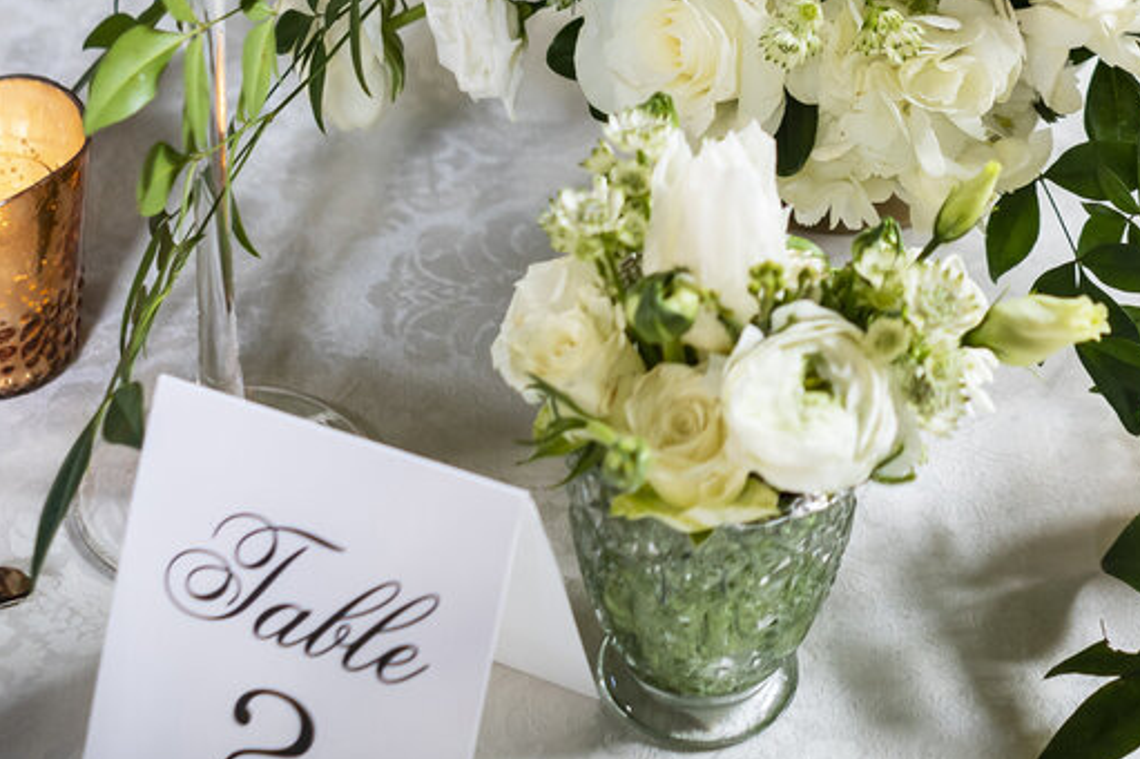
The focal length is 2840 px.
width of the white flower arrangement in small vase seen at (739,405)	17.6 centimeters.
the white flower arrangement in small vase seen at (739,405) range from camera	78.0 centimeters.
